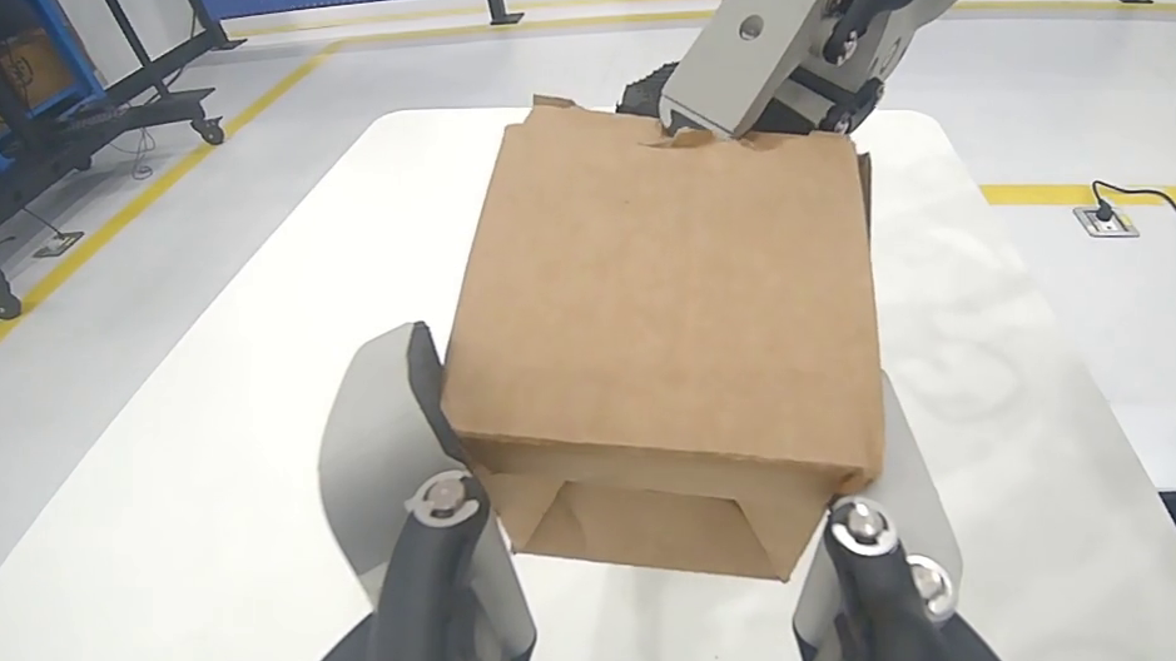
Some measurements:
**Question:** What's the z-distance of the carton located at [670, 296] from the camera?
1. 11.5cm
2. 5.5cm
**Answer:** 1. 11.5cm

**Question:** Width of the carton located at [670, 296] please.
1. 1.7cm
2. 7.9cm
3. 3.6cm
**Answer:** 2. 7.9cm

